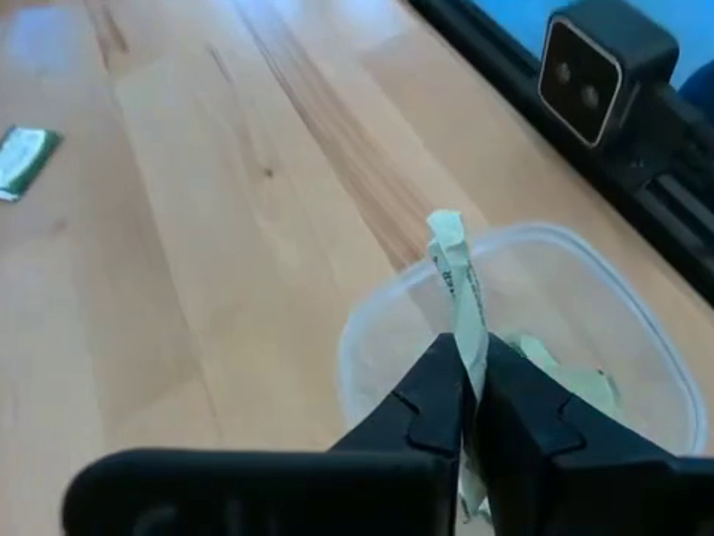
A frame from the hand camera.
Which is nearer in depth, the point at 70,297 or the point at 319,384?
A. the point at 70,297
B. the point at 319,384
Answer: B
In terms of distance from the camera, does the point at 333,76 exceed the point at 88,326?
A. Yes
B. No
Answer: A
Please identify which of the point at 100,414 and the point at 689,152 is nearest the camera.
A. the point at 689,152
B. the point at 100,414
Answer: A
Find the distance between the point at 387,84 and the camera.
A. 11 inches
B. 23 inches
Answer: A
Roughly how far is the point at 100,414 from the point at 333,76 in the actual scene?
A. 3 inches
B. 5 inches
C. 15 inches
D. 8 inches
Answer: D
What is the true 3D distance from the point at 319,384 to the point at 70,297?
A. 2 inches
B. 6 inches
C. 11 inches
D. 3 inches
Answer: B
